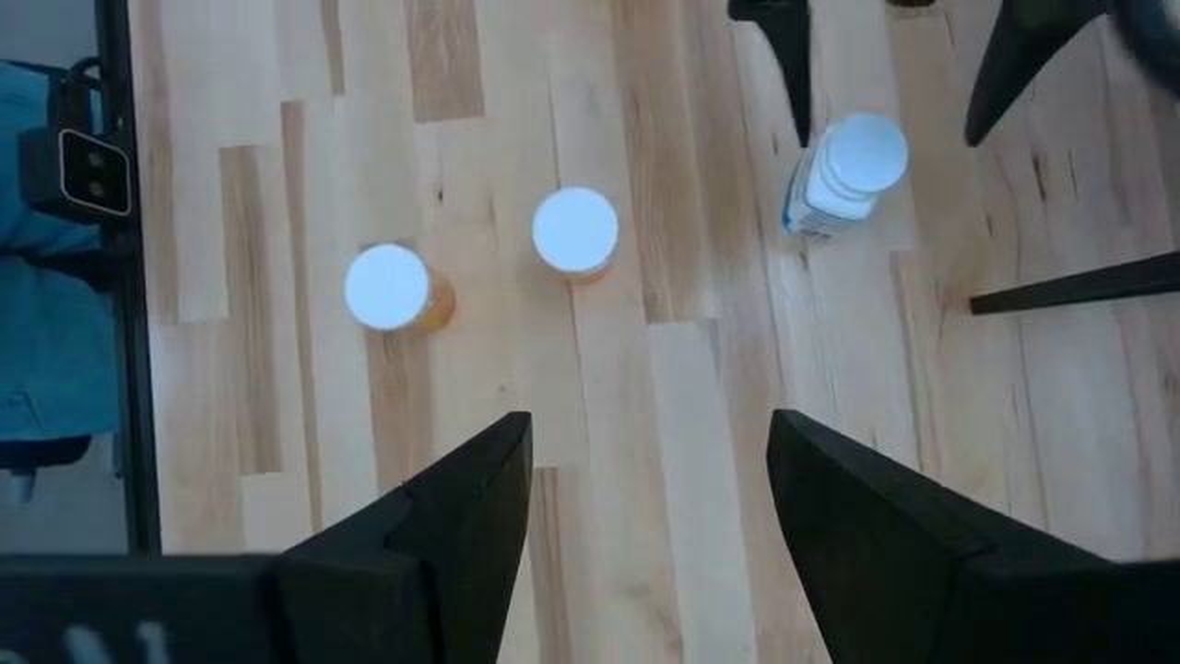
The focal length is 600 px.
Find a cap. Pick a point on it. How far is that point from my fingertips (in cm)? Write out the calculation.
Where the fingertips would meet: at (655, 439), depth ~ 10.9 cm
Cap: at (388, 283), depth ~ 31.3 cm
Forward = object depth - fingertip depth = 31.3 - 10.9 = 20.4 cm
Right of the fingertips ~ -12.0 cm
Down from the fingertips ~ -4.7 cm
Distance = sqrt(forward**2 + right**2 + down**2) = sqrt(20.4**2 + (-12.0)**2 + (-4.7)**2) = 24.1 cm
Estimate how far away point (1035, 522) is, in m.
0.359
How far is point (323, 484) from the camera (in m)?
0.373
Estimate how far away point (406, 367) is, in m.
0.376
